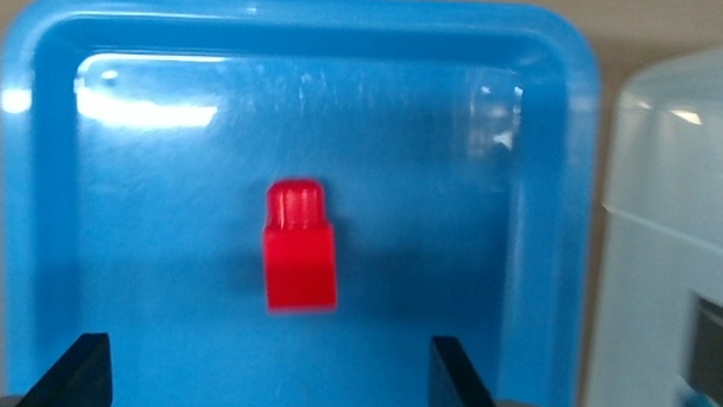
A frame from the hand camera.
Measured from the fingertips, the blue tray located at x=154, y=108 is 14 cm away.
The displacement from the fingertips to the small red block in the end-effector frame is 1 cm to the right, 2 cm up and 7 cm forward.
